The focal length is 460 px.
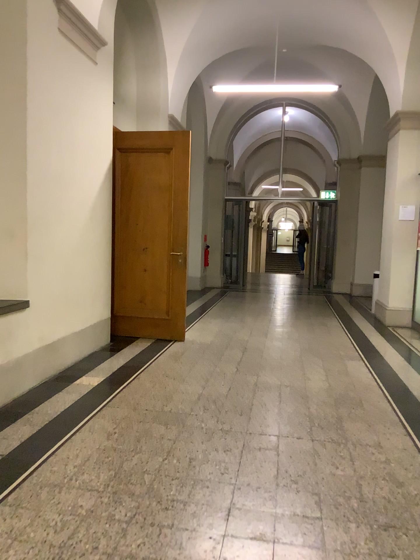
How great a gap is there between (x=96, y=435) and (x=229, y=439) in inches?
30.9

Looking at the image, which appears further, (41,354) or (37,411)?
(41,354)

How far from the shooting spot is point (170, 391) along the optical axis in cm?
354

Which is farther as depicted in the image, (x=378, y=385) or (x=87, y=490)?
(x=378, y=385)

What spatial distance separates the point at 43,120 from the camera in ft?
11.7

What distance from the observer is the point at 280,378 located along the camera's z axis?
12.9 ft

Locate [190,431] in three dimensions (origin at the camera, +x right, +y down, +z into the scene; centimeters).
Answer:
(-12, 96, 284)

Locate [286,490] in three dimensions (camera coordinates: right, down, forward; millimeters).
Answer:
(371, 1036, 2225)

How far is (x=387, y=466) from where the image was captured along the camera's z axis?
2.50m

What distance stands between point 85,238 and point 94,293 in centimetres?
60

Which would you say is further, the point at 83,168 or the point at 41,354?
the point at 83,168

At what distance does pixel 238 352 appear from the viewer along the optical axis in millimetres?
4777

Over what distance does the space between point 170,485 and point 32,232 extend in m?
2.15

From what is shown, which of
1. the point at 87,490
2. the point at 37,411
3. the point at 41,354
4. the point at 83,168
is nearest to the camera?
the point at 87,490

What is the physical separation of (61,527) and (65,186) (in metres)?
2.80

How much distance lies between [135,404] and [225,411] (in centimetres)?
63

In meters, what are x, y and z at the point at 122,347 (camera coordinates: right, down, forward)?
(-0.89, 0.76, 4.75)

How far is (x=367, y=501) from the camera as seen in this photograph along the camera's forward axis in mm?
2158

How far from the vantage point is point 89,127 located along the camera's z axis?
14.5 feet

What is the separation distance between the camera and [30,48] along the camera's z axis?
11.0 ft

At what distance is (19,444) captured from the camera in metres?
2.59

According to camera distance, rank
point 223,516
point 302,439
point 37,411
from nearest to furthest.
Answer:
point 223,516
point 302,439
point 37,411

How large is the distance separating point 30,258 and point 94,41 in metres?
2.26
